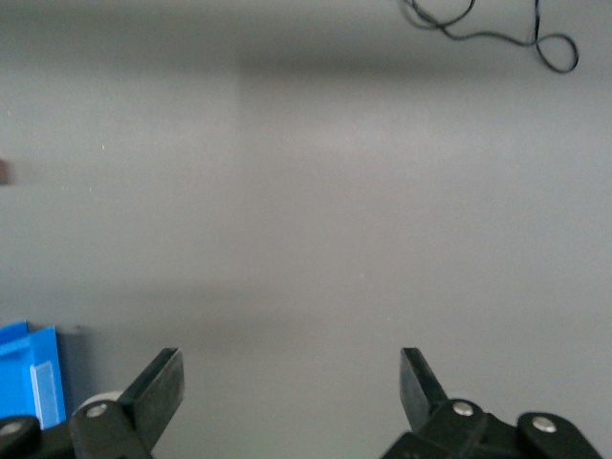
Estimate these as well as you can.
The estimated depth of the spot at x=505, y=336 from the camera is 62 centimetres.
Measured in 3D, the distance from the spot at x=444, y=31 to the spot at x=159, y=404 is 62 centimetres.
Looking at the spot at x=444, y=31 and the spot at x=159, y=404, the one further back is the spot at x=444, y=31.
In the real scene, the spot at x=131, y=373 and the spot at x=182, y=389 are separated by 56 centimetres, point to point.
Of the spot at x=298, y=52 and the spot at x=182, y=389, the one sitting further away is the spot at x=298, y=52.
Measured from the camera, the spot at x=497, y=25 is 56 centimetres away.
